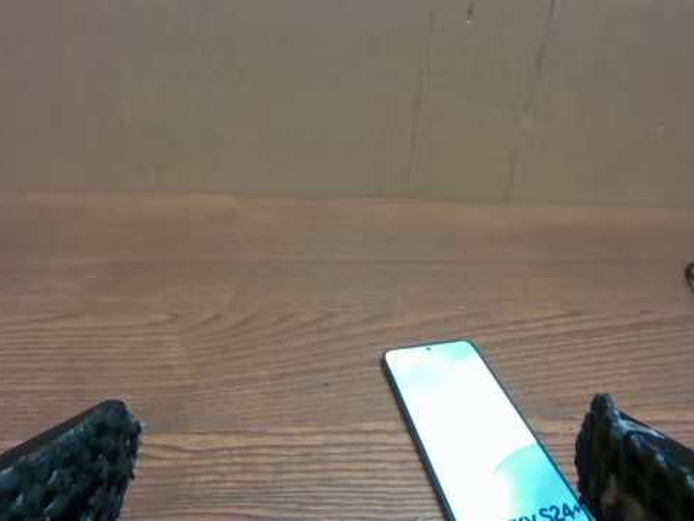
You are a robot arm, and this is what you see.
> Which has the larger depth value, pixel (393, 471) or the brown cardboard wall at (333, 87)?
brown cardboard wall at (333, 87)
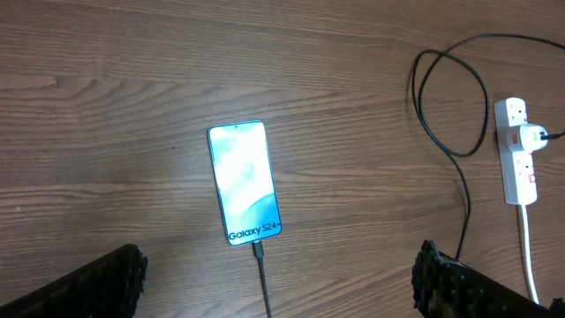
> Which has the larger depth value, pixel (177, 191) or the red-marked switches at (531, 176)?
red-marked switches at (531, 176)
